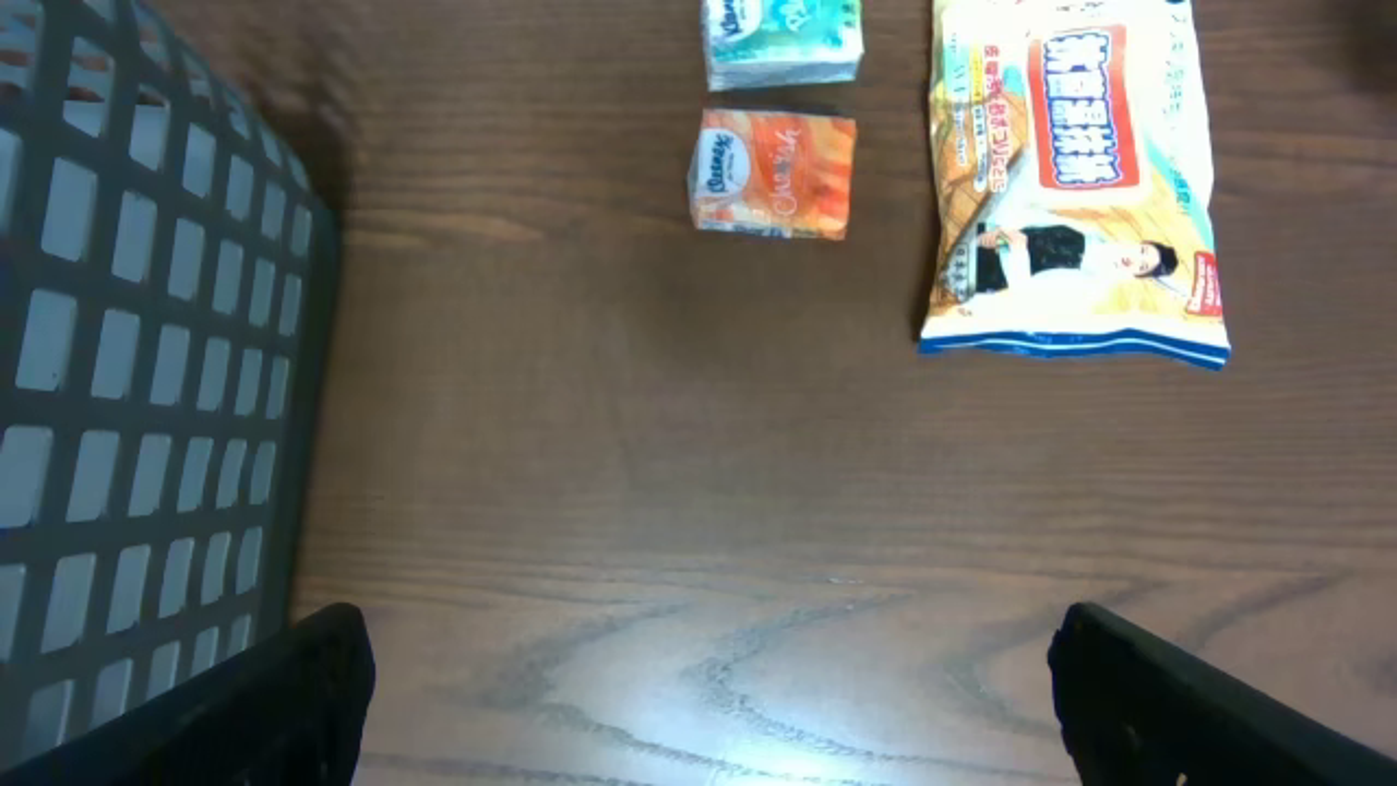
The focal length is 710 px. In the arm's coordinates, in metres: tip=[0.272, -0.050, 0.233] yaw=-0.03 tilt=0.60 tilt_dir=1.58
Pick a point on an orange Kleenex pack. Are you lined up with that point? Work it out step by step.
Orange Kleenex pack: at (773, 156)
Spot straight below the gripper: (716, 538)
Gap right in the image ≈ 0.026 m
Gap up in the image ≈ 0.175 m
Image right, in the arm's axes = (cos(yaw), sin(yaw)) = (cos(-0.03), sin(-0.03)) = (1.000, -0.030)
Image up, in the arm's axes = (-sin(yaw), cos(yaw)) = (0.030, 1.000)
Move = gap right × image right + gap up × image up = 0.026 × (1.000, -0.030) + 0.175 × (0.030, 1.000) = (0.031, 0.174) m
Target = tip + move = (0.272, -0.050) + (0.031, 0.174) = (0.303, 0.124) m
Length of the move = √(0.031² + 0.174²) = 0.177 m
Lined up (within 0.02 m)? 0.177 ≥ 0.02, so no
